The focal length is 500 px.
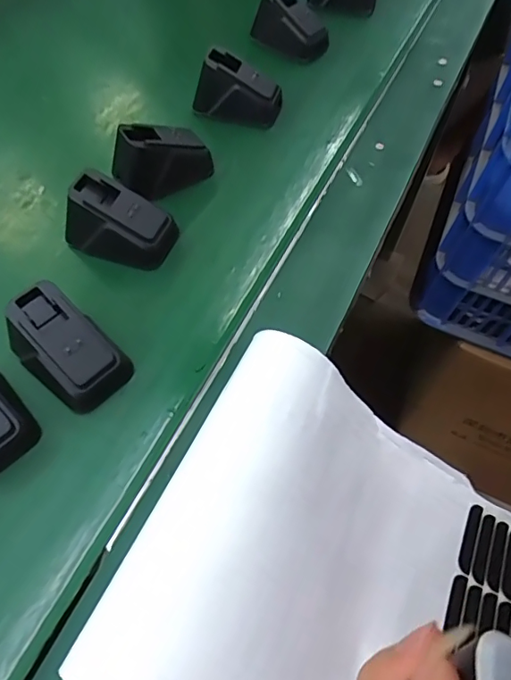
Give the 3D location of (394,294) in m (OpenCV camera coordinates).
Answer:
(0.335, -0.109, 1.217)

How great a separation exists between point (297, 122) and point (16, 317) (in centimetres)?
28.0

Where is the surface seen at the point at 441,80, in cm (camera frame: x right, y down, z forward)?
(16.6, -23.2, 45.0)

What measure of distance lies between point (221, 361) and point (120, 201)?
4.82 inches

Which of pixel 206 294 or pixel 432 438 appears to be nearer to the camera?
pixel 206 294

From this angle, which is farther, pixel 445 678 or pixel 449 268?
pixel 449 268

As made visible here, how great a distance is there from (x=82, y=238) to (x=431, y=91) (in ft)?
1.090

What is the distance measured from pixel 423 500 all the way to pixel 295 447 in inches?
3.38

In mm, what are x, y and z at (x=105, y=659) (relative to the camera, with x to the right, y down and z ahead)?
(-55, 116, 184)

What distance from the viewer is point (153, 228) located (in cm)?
32.3

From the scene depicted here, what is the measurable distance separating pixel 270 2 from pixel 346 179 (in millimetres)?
204

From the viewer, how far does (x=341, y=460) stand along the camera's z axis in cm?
24.3

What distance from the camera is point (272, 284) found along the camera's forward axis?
33.5 cm

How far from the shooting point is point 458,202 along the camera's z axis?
27.63 inches

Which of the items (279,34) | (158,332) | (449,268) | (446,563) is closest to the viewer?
(446,563)

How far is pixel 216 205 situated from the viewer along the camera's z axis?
370 mm

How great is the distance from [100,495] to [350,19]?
20.48 inches

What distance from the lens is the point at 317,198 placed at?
14.88 inches

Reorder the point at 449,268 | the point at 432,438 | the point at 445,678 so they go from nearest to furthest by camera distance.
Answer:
the point at 445,678 < the point at 449,268 < the point at 432,438

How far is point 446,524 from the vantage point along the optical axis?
0.883 ft

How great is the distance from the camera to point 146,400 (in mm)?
284

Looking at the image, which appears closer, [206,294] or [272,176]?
[206,294]

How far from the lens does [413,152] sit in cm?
39.7
